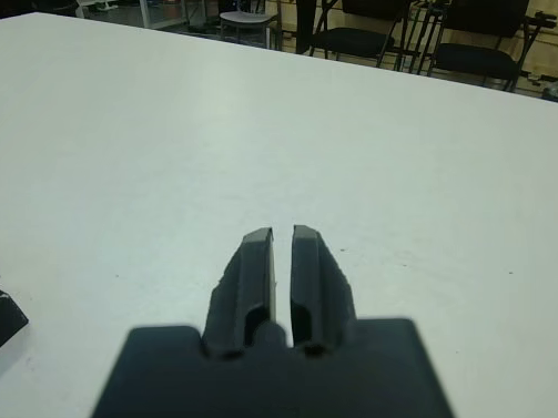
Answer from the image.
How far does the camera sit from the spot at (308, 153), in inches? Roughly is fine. Roughly 12 inches
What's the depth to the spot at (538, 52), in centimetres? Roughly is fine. Roughly 218 centimetres
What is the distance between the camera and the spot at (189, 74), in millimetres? Roughly 470 millimetres
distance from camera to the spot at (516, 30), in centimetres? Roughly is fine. Roughly 204 centimetres
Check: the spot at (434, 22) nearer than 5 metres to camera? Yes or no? Yes
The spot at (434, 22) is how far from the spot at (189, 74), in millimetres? Roughly 2279 millimetres
